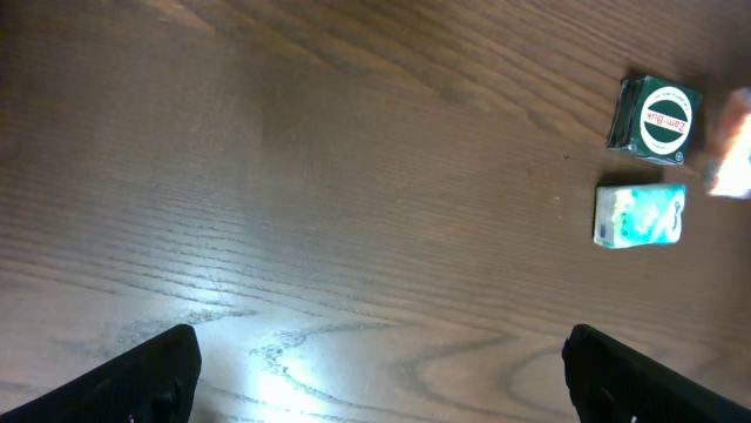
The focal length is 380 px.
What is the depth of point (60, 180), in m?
0.234
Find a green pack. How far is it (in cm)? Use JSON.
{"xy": [658, 105], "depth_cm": 31.5}
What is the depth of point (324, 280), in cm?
28.8
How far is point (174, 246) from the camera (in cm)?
25.7
